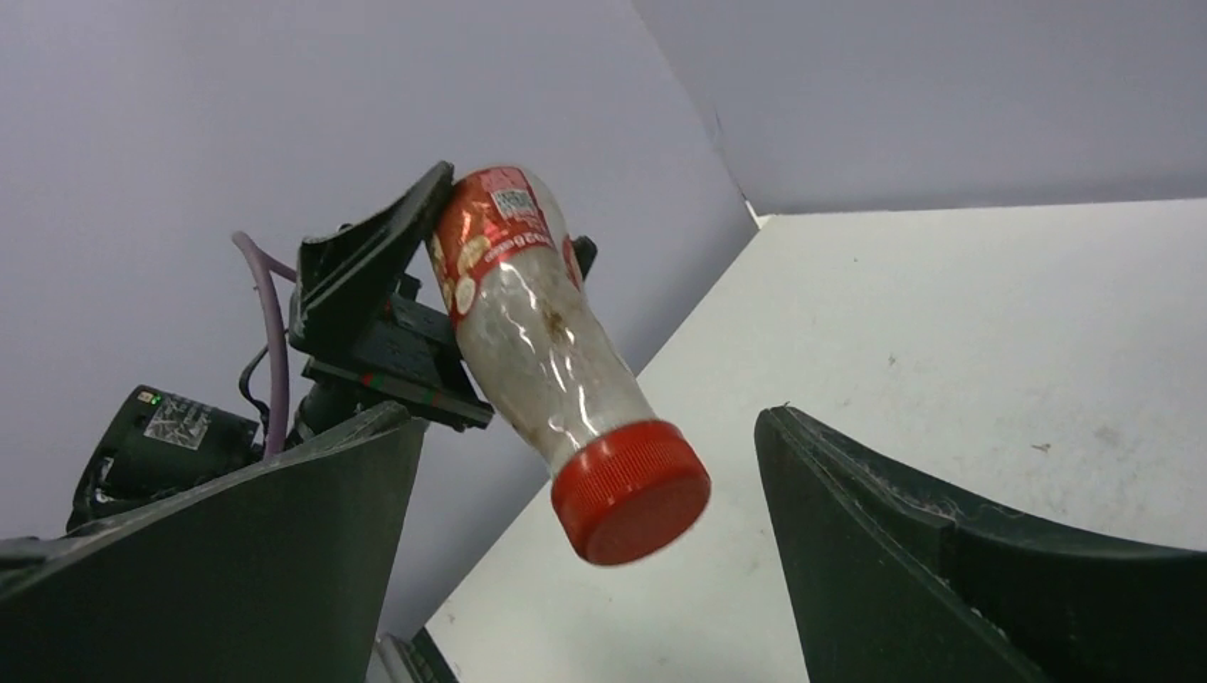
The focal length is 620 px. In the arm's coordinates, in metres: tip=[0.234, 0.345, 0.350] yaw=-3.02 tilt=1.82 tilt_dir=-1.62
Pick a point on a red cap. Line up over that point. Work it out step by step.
Red cap: pixel (631, 484)
Going straight down, the gripper lands at: (617, 452)
Error right in the image ≈ 0.000 m
Error up in the image ≈ -0.008 m
Image right, in the arm's axes = (cos(yaw), sin(yaw)) = (cos(-3.02), sin(-3.02)) = (-0.993, -0.121)
Image up, in the arm's axes = (-sin(yaw), cos(yaw)) = (0.121, -0.993)
Move = error right × image right + error up × image up = 0.000 × (-0.993, -0.121) + (-0.008) × (0.121, -0.993) = (-0.001, 0.008) m
Target = tip + move = (0.234, 0.345) + (-0.001, 0.008) = (0.233, 0.353) m
Distance to move = √((-0.001)² + 0.008²) = 0.008 m
Lined up before moving (within 0.02 m)? 0.008 < 0.02, so yes
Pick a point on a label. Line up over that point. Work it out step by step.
Label: pixel (496, 226)
Going straight down, the gripper lands at: (617, 452)
Error right in the image ≈ -0.017 m
Error up in the image ≈ 0.077 m
Image right, in the arm's axes = (cos(yaw), sin(yaw)) = (cos(-3.02), sin(-3.02)) = (-0.993, -0.121)
Image up, in the arm's axes = (-sin(yaw), cos(yaw)) = (0.121, -0.993)
Move = error right × image right + error up × image up = -0.017 × (-0.993, -0.121) + 0.077 × (0.121, -0.993) = (0.026, -0.074) m
Target = tip + move = (0.234, 0.345) + (0.026, -0.074) = (0.260, 0.271) m
Distance to move = √(0.026² + (-0.074)²) = 0.078 m
Lined up before moving (within 0.02 m)? 0.078 ≥ 0.02, so no
